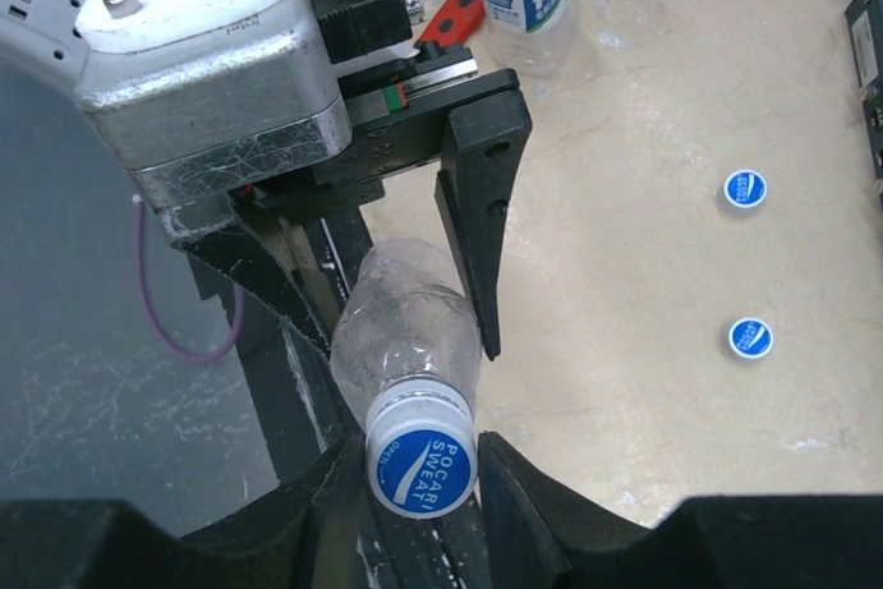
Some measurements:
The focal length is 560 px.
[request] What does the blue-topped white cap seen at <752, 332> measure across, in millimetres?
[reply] The blue-topped white cap seen at <752, 332> is roughly 29 millimetres across.
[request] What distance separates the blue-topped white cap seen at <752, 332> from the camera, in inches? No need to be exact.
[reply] In this image, the depth of the blue-topped white cap seen at <752, 332> is roughly 15 inches.
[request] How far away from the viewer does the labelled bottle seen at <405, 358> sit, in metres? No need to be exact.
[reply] The estimated depth of the labelled bottle seen at <405, 358> from the camera is 0.18 metres.
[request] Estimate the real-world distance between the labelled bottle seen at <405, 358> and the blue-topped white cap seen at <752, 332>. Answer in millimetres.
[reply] The vector from the labelled bottle seen at <405, 358> to the blue-topped white cap seen at <752, 332> has a length of 314 millimetres.
